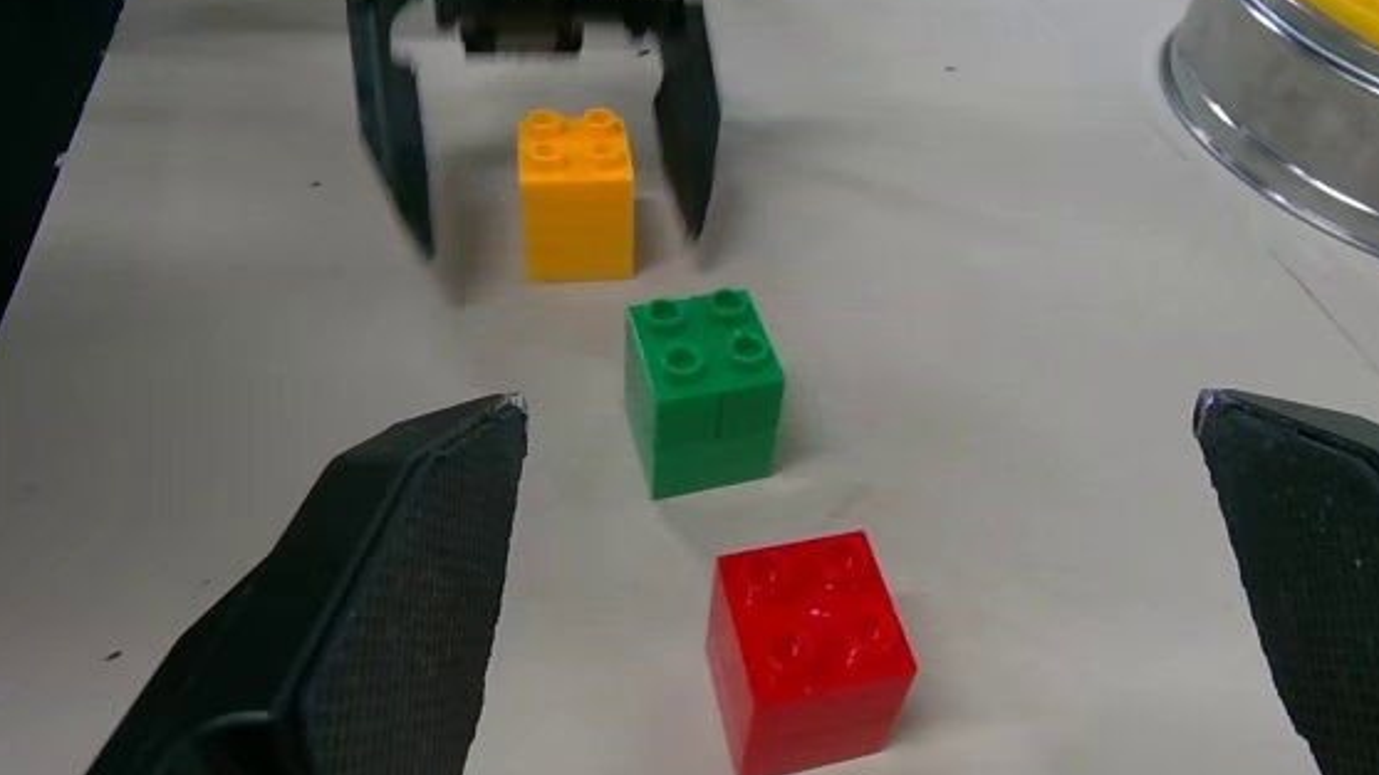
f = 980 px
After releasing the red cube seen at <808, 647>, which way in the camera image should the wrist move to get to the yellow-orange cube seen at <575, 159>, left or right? Left
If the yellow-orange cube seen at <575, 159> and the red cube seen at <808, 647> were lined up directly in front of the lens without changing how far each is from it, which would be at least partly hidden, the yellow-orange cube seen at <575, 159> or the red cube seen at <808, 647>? The yellow-orange cube
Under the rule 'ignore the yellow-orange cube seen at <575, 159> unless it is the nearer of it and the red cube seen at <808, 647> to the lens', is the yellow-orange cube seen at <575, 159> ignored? Yes
